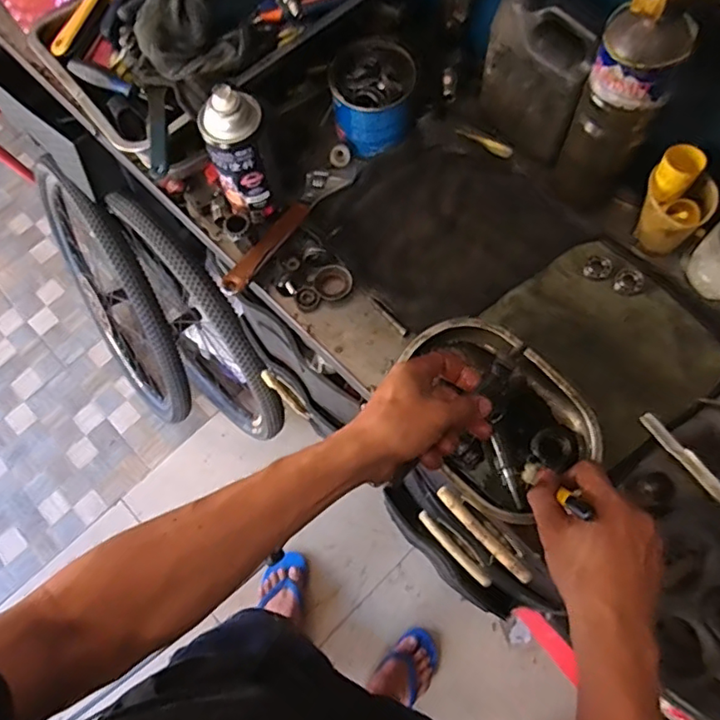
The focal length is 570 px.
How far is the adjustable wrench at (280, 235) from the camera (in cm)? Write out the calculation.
Opposite edges: (224, 290), (352, 164)
Actual size parallel to the image plane ≈ 21.7 cm
Size in pixels = sqrt((352 - 224)^2 + (290 - 164)^2) = 180 px
Distance = focal length * actual size / size in pixels = 570 * 21.7 / 180 = 68.7 cm
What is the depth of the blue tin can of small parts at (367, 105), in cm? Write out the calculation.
Opposite edges: (372, 37), (372, 157)
Actual size parallel to the image plane ≈ 14.9 cm
Size in pixels = 157 - 37 = 120 px
Distance = focal length * actual size / size in pixels = 570 * 14.9 / 120 = 70.8 cm
